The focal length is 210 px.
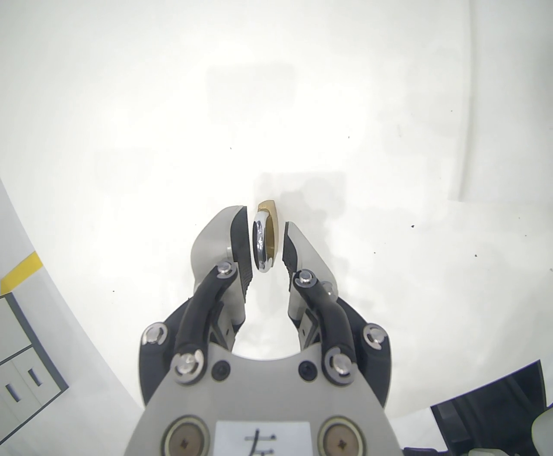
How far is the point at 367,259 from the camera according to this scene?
0.17 m

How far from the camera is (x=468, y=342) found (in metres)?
0.17

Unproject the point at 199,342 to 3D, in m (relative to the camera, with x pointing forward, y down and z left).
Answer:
(0.064, 0.036, 0.022)

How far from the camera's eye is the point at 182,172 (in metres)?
0.17

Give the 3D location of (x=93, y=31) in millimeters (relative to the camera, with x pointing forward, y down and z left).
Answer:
(162, -176, 157)

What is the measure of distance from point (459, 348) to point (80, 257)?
0.38m

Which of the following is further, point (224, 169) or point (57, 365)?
point (57, 365)

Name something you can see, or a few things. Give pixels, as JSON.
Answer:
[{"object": "lock", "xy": [270, 229]}]

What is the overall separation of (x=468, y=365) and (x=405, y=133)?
21.6 cm

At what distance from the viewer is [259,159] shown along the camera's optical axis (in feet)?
0.54

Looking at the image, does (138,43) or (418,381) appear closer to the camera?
(138,43)

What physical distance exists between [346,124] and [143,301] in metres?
0.25

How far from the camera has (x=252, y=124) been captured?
0.16 meters

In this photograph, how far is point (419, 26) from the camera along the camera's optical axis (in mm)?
130

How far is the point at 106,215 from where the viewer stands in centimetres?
19.4

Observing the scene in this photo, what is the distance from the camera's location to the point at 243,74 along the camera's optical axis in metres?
0.15

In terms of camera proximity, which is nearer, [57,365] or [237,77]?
[237,77]

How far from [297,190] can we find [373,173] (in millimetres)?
58
